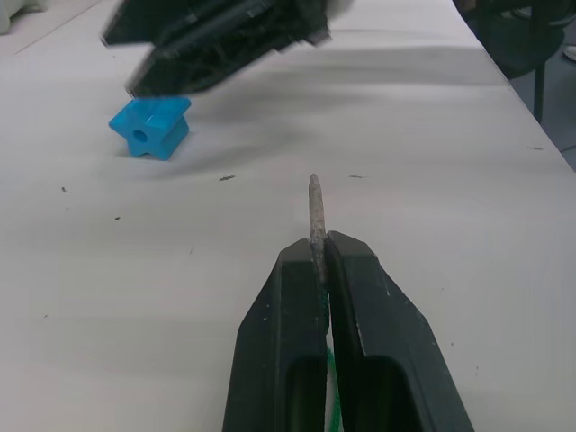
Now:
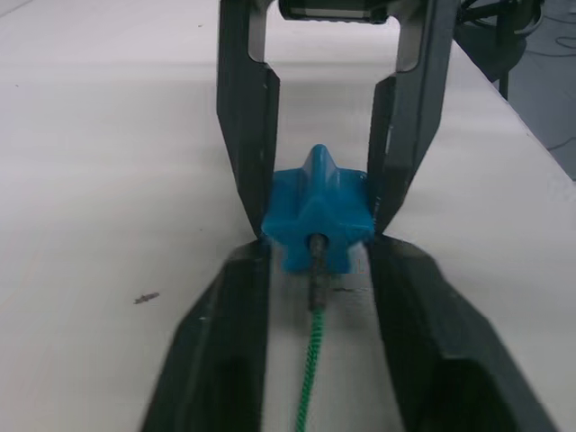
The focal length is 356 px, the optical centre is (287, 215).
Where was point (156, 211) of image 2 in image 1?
[226, 135]
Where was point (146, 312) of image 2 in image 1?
[225, 189]
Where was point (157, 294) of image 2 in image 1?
[232, 180]
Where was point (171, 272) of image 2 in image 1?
[240, 168]
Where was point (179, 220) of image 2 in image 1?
[243, 140]
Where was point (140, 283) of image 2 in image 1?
[220, 174]
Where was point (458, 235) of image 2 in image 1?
[440, 152]
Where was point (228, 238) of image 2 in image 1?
[277, 151]
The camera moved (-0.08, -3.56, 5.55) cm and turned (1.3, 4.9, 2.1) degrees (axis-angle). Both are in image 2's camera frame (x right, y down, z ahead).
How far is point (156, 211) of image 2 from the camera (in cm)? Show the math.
In image 1: (226, 135)
Lens distortion: small
Corrected for the turn = (226, 135) rotated by (-1.3, -4.9, -2.1) degrees = (192, 145)
Shift in y = 145 - 211 = -66 px
Pixels from centre = 145 - 215 = -70 px
Depth = (focal length * move down - pixels from centre * move ahead) / shift = (356 * (-3.56) - (-70) * 5.55) / (-66) = (-1267.36 - (-388.5)) / (-66) = -878.86 / (-66) = 13.3 cm
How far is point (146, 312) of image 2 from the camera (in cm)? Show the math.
In image 1: (225, 189)
Lens distortion: small
Corrected for the turn = (225, 189) rotated by (-1.3, -4.9, -2.1) degrees = (192, 200)
Shift in y = 200 - 312 = -112 px
Pixels from centre = 200 - 215 = -15 px
Depth = (focal length * move down - pixels from centre * move ahead) / shift = (356 * (-3.56) - (-15) * 5.55) / (-112) = (-1267.36 - (-83.25)) / (-112) = -1184.11 / (-112) = 10.6 cm
